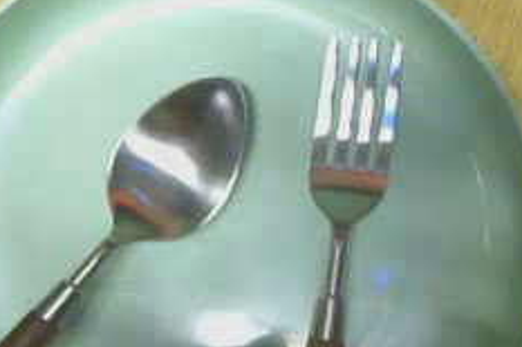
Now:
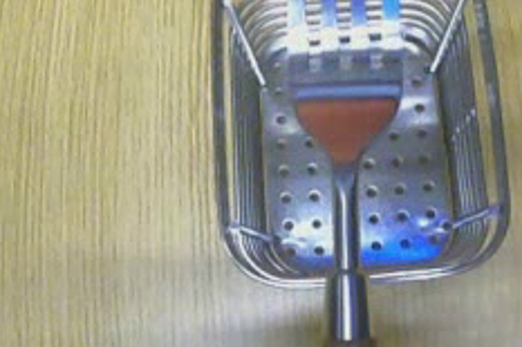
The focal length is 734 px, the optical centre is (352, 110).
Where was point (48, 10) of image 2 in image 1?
out of view
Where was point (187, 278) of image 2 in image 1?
out of view
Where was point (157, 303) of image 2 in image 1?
out of view
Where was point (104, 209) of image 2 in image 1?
out of view
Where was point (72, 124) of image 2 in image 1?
out of view
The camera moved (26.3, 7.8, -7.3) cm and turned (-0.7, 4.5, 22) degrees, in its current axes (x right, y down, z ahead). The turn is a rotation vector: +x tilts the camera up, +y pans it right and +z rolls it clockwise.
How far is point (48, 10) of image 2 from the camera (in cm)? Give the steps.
Same point in image 1: out of view, so can't triangulate
Estimated depth ~ 31.5 cm
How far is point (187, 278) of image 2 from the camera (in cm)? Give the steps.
Same point in image 1: out of view, so can't triangulate
Estimated depth ~ 28.2 cm
